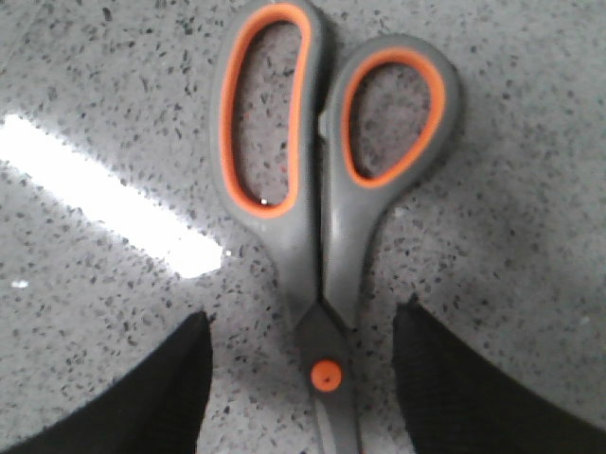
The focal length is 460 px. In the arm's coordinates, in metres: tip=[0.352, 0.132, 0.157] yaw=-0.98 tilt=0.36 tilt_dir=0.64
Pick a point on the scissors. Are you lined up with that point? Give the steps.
Scissors: at (314, 235)
Where the gripper would land: (310, 314)
Gap right in the image ≈ 0.002 m
Gap up in the image ≈ 0.025 m
Image right, in the arm's axes = (cos(yaw), sin(yaw)) = (cos(-0.98), sin(-0.98)) = (0.557, -0.830)
Image up, in the arm's axes = (-sin(yaw), cos(yaw)) = (0.830, 0.557)
Move = gap right × image right + gap up × image up = 0.002 × (0.557, -0.830) + 0.025 × (0.830, 0.557) = (0.022, 0.012) m
Goal = tip + move = (0.352, 0.132) + (0.022, 0.012) = (0.374, 0.144) m
Distance to move = √(0.022² + 0.012²) = 0.025 m
Lined up (within 0.02 m)? 0.025 ≥ 0.02, so no
